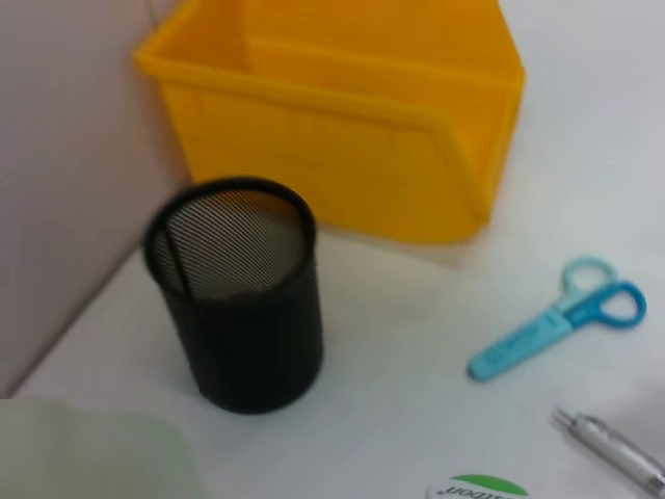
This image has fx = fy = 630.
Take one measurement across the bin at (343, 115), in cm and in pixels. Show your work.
Physical size ≈ 22.7 cm
Opposite edges: (171, 122), (514, 122)
Apparent size = 514 - 171 = 343 px
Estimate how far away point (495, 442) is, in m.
0.340
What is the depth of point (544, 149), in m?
0.492
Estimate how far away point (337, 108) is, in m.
0.352
